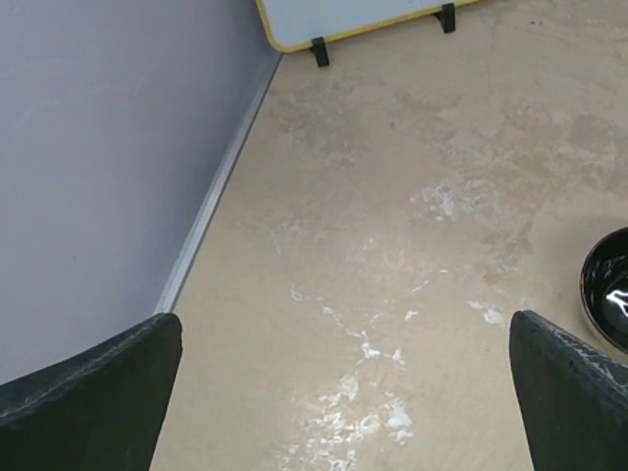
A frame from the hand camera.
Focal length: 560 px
> How far does the camera sit from point [356, 332]? (Unit: centimetres)
49.8 centimeters.
> How far does the camera sit from point [33, 438]? (Unit: centimetres)
9.0 centimeters.
> How far does the camera sit from point [568, 309]? (Unit: centimetres)
47.0 centimeters.
> How far does the camera sit from point [594, 457]? (Unit: centimetres)
8.9 centimeters.
> How far does the camera sit from point [401, 82]? (Unit: centimetres)
59.0 centimeters.
> How far does the camera sit from point [198, 185]? (Unit: centimetres)
60.4 centimeters.
> If I'm looking through this camera, how far away is point [190, 76]? (Unit: centimetres)
55.1 centimeters.
